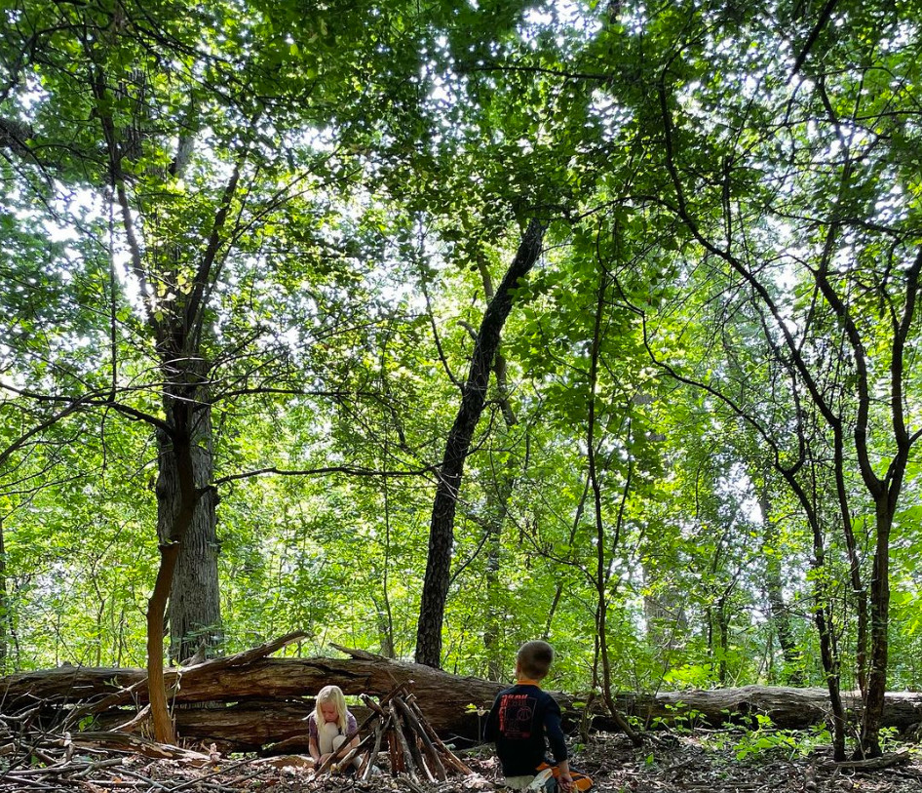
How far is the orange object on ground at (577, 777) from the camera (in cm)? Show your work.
Endpoints: (539, 769), (593, 783)
Physical span ~ 34.6 cm
Span in the image = sqrt((593 - 539)**2 + (783 - 769)**2) = 56 px
Focal length ~ 640 px
Distance from the camera = focal length * physical span / span in the image = 640 * 34.6 / 56 = 395.4 cm
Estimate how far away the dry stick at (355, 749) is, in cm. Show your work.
Endpoints: (358, 733), (358, 768)
Physical span ~ 28.8 cm
Span in the image = 768 - 733 = 35 px
Distance from the camera = focal length * physical span / span in the image = 640 * 28.8 / 35 = 526.6 cm
